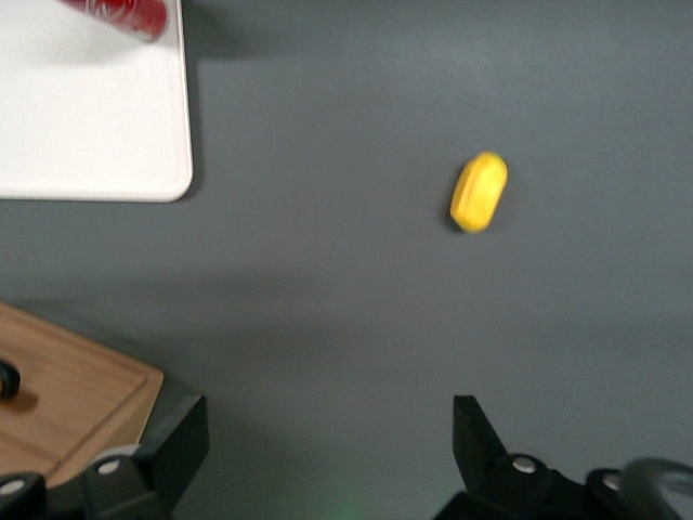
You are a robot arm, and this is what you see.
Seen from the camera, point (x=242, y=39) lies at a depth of 0.43 m.
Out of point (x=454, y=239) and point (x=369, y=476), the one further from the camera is point (x=369, y=476).
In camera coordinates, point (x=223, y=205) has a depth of 0.47 m.
